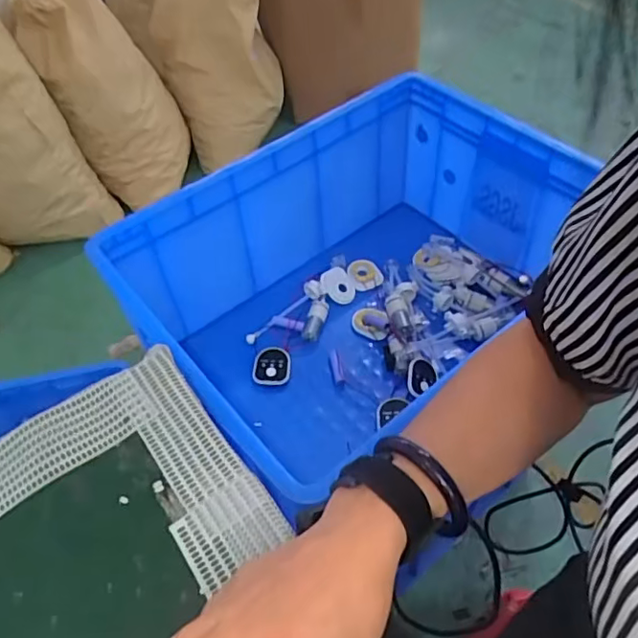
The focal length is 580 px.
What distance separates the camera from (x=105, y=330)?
1.506 m

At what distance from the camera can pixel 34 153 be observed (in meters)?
1.429

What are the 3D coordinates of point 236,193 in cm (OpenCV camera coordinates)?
(-10.4, -15.8, 72.8)

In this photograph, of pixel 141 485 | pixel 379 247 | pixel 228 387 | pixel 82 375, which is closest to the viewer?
pixel 141 485

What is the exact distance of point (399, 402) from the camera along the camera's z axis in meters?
0.747

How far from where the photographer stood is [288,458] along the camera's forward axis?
0.715 metres

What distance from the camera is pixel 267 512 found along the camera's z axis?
0.389 meters

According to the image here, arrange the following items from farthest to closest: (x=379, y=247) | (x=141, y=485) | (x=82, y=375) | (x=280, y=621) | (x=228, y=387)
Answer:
(x=82, y=375)
(x=379, y=247)
(x=228, y=387)
(x=141, y=485)
(x=280, y=621)

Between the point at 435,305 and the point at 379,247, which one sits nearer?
the point at 435,305

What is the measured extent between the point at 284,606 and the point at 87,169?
1.507m

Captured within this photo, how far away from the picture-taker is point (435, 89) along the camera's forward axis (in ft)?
2.609

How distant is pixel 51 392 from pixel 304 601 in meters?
0.953

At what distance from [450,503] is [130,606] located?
206 mm

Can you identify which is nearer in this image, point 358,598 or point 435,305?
point 358,598

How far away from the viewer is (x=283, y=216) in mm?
813

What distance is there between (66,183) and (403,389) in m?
1.171

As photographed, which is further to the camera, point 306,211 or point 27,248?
point 27,248

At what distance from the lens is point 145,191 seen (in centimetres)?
165.1

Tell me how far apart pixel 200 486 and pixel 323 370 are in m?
0.399

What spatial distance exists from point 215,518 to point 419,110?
0.649 metres

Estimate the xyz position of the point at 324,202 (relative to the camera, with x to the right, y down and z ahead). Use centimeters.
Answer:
(0.8, -17.2, 85.7)

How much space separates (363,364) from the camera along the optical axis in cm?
79.3

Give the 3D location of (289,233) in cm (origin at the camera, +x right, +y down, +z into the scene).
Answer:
(-4.2, -12.4, 84.1)
